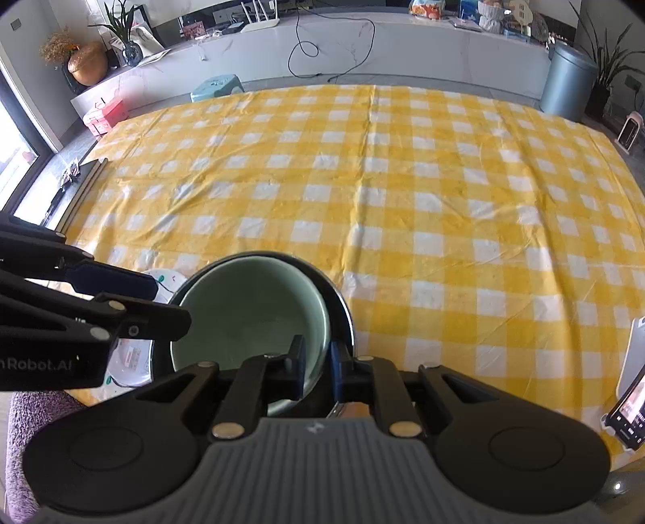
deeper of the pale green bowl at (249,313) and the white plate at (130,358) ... white plate
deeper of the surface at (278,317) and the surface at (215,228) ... surface at (215,228)
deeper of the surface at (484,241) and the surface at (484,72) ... surface at (484,72)
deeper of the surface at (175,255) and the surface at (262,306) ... surface at (175,255)
